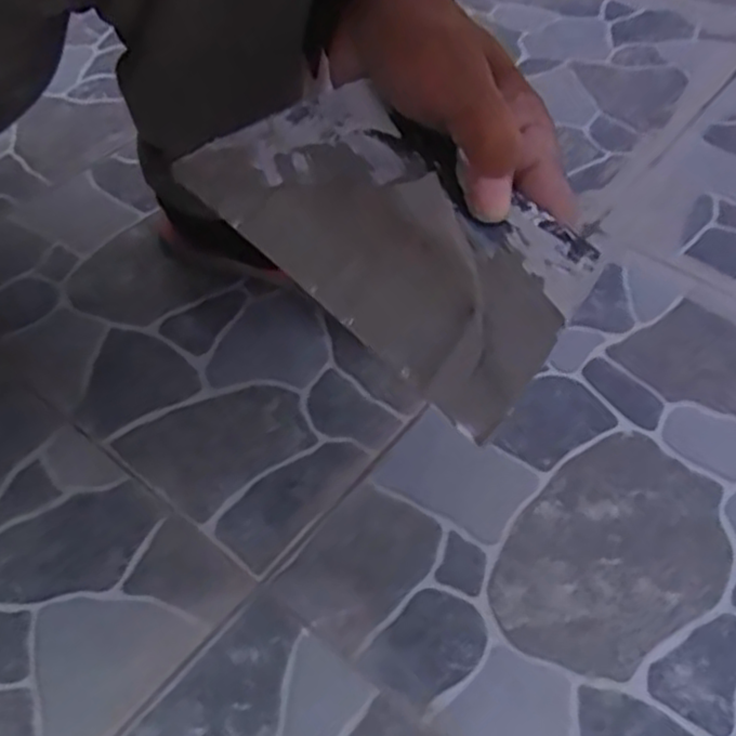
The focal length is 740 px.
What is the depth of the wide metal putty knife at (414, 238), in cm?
25.9
